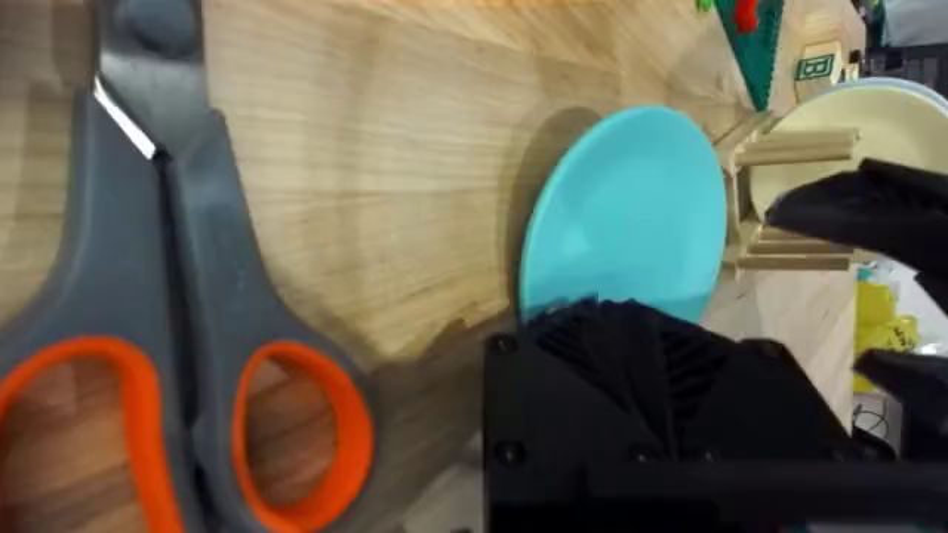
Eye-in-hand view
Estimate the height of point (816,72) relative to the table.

18 mm

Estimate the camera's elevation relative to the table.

111 mm

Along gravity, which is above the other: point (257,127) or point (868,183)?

point (868,183)

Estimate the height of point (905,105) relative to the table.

91 mm

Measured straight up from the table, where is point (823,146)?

57 mm

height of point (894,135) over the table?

86 mm

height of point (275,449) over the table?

0 mm

